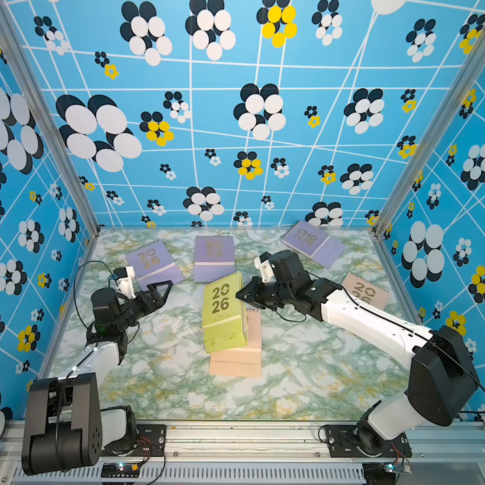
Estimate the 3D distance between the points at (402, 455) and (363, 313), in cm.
43.3
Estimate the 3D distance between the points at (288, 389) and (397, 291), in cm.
55.1
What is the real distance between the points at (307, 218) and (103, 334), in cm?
90.5
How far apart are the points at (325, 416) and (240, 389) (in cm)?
23.2
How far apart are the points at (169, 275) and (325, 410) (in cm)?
64.7
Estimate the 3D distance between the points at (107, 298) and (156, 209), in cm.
59.6
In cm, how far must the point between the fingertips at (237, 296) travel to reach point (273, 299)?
14.0
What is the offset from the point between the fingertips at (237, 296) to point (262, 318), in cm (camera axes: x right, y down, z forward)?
9.0, 9.0, 13.7
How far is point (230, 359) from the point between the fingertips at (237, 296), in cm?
20.2
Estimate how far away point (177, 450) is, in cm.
74.4
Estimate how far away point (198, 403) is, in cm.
81.5
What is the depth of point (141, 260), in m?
1.113
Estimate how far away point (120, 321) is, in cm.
73.2
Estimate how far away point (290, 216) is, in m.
1.233
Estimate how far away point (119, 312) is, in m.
0.717
